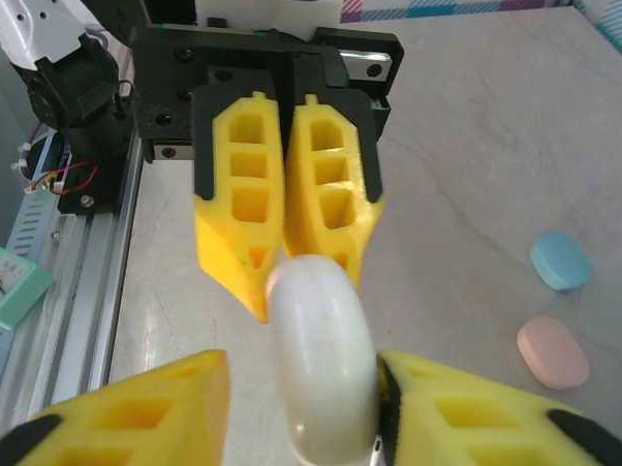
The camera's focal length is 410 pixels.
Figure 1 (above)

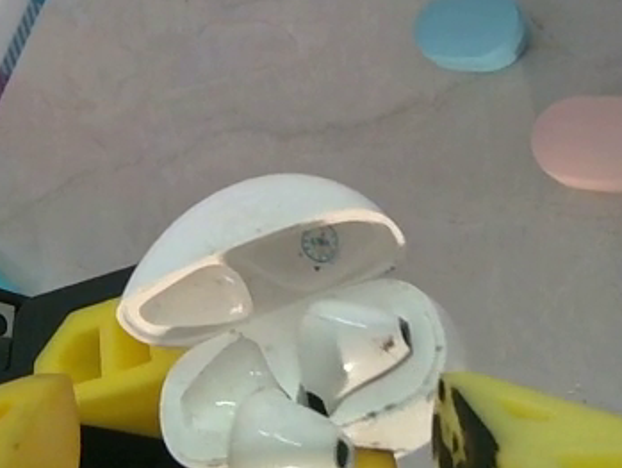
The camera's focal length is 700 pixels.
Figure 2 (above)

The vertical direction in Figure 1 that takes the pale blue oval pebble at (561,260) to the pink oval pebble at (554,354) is down.
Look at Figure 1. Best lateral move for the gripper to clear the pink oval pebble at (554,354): left.
